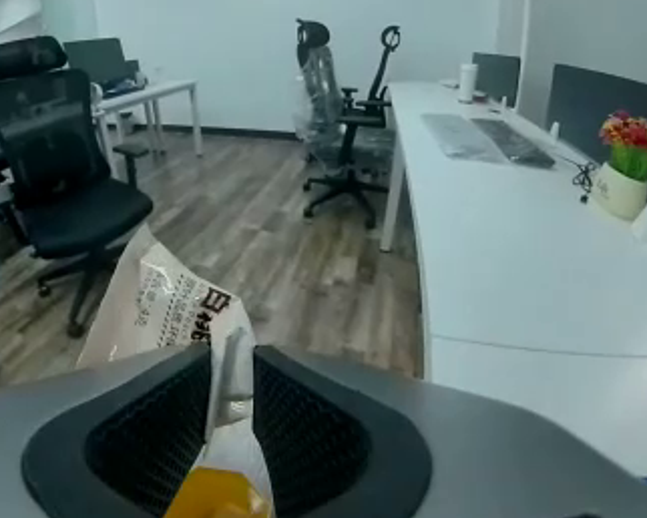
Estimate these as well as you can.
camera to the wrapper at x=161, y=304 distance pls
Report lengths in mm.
116 mm.
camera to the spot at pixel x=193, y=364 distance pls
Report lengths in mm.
97 mm.
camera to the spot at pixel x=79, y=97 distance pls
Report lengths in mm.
933 mm.
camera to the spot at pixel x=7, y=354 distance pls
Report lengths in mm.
819 mm.
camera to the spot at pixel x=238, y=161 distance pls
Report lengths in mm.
2616 mm.
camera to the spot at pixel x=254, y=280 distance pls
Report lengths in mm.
1421 mm.
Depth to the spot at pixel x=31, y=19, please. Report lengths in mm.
2012 mm.
